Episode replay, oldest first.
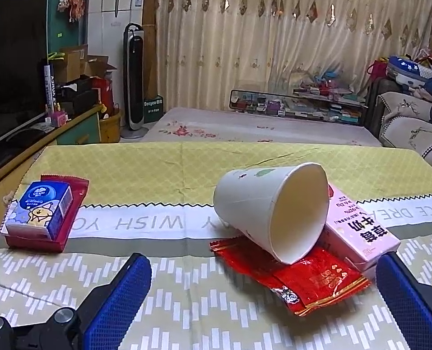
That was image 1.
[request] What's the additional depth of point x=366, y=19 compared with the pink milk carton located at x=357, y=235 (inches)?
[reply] 74.9 inches
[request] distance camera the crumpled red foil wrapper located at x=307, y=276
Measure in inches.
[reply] 6.9 inches
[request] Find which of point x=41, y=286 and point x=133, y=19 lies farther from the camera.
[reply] Point x=133, y=19
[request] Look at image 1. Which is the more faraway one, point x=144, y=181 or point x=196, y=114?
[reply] Point x=196, y=114
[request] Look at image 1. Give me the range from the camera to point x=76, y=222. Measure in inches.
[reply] 10.0 inches
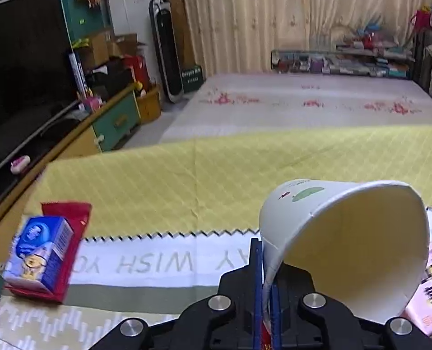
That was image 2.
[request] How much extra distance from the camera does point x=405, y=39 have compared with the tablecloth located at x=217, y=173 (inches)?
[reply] 64.1 inches
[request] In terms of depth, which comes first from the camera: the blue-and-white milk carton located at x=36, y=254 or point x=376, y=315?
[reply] Point x=376, y=315
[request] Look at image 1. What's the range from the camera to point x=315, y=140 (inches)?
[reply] 73.6 inches
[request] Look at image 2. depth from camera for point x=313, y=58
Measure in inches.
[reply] 83.6 inches
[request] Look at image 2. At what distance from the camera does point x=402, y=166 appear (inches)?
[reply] 9.0 inches
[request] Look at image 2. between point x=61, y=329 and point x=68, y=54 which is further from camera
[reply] Point x=68, y=54
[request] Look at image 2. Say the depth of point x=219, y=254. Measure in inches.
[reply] 8.0 inches
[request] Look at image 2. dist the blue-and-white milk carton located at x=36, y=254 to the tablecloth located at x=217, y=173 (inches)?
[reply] 7.3 inches
